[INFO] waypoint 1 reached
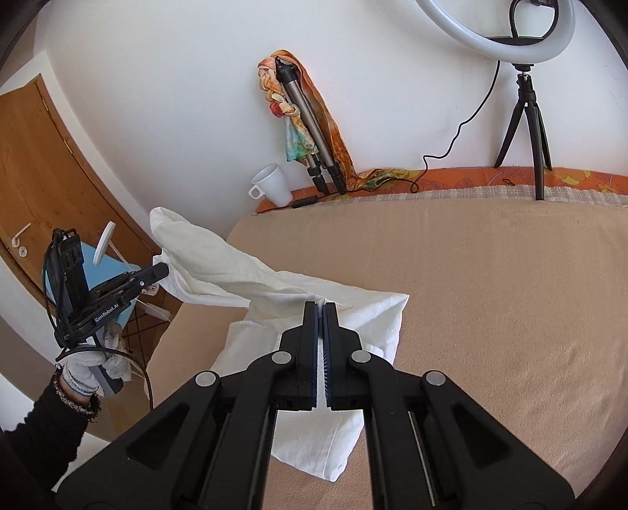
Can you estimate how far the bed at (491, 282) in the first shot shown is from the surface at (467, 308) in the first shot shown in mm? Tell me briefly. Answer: Close to 45 mm.
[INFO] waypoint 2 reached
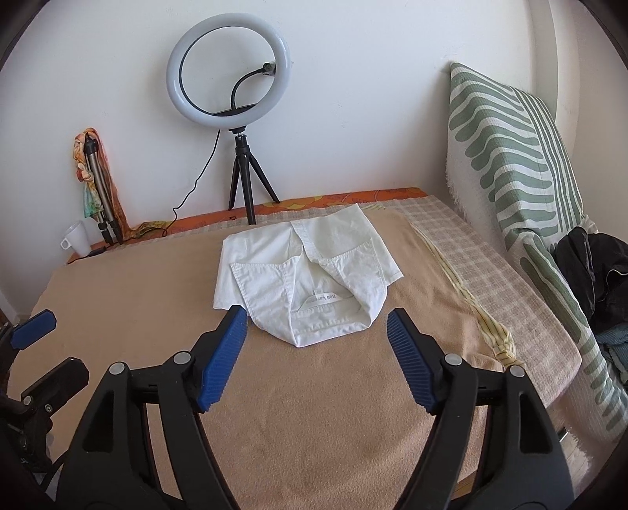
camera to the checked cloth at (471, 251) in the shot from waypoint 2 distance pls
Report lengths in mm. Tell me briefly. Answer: Its depth is about 414 mm.
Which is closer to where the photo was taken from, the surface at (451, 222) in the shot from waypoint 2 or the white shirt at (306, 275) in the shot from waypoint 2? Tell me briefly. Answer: The white shirt at (306, 275) in the shot from waypoint 2.
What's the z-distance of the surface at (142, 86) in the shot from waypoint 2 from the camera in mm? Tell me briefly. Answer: The camera is 356 mm from the surface at (142, 86) in the shot from waypoint 2.
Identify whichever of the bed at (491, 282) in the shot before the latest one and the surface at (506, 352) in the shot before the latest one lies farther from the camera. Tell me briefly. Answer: The bed at (491, 282) in the shot before the latest one.
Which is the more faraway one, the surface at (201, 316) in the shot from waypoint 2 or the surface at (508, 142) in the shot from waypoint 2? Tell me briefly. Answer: The more distant is the surface at (508, 142) in the shot from waypoint 2.
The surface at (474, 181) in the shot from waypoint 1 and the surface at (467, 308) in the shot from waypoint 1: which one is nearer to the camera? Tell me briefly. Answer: The surface at (467, 308) in the shot from waypoint 1 is in front.
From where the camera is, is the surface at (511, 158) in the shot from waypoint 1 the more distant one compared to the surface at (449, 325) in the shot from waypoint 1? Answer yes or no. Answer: yes
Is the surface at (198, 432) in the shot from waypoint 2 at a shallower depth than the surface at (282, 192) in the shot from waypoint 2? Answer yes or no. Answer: yes
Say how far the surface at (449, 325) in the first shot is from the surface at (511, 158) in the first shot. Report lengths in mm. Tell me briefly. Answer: Roughly 350 mm.
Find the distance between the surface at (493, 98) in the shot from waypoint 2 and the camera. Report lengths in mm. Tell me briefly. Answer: The camera is 434 mm from the surface at (493, 98) in the shot from waypoint 2.
